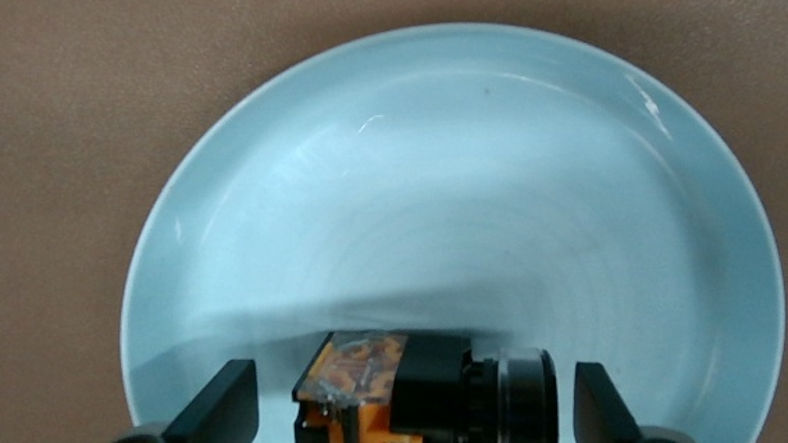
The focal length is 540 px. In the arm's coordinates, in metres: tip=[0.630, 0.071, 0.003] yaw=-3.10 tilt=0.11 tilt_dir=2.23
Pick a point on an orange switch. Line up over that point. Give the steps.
Orange switch: at (419, 411)
Where the gripper would land: (415, 391)
Error right in the image ≈ 0.001 m
Error up in the image ≈ 0.012 m, ignoring height (the point only appears below the landing spot because of the viewpoint)
Image right, in the arm's axes = (cos(yaw), sin(yaw)) = (cos(-3.10), sin(-3.10)) = (-0.999, -0.042)
Image up, in the arm's axes = (-sin(yaw), cos(yaw)) = (0.042, -0.999)
Move = error right * image right + error up * image up = 0.001 * (-0.999, -0.042) + 0.012 * (0.042, -0.999) = (0.000, -0.012) m
Goal = tip + move = (0.630, 0.071) + (0.000, -0.012) = (0.630, 0.059) m
Distance to move = sqrt(0.000^2 + (-0.012)^2) = 0.012 m
Already lined up (within 0.02 m)? 0.012 < 0.02, so yes
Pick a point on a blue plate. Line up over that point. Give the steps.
Blue plate: at (459, 168)
Where the gripper would land: (415, 391)
Error right in the image ≈ 0.015 m
Error up in the image ≈ 0.068 m
Image right, in the arm's axes = (cos(yaw), sin(yaw)) = (cos(-3.10), sin(-3.10)) = (-0.999, -0.042)
Image up, in the arm's axes = (-sin(yaw), cos(yaw)) = (0.042, -0.999)
Move = error right * image right + error up * image up = 0.015 * (-0.999, -0.042) + 0.068 * (0.042, -0.999) = (-0.012, -0.069) m
Goal = tip + move = (0.630, 0.071) + (-0.012, -0.069) = (0.618, 0.002) m
Distance to move = sqrt((-0.012)^2 + (-0.069)^2) = 0.070 m
Already lined up (within 0.02 m)? 0.070 >= 0.02, so no
